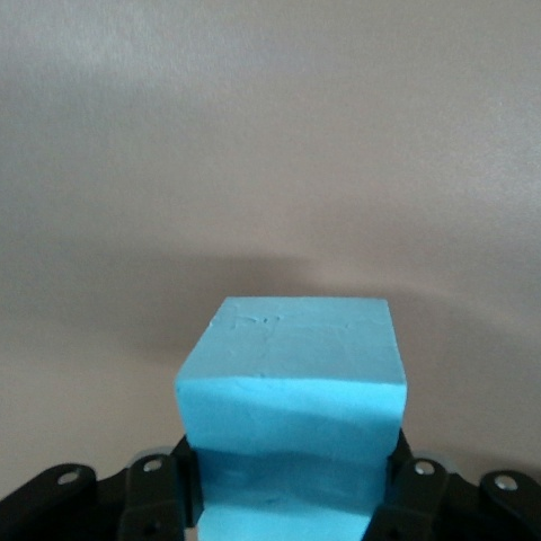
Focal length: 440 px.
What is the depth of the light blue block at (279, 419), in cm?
11.7
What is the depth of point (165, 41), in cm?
19.8
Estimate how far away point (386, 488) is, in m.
0.122
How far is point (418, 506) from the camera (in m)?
0.095
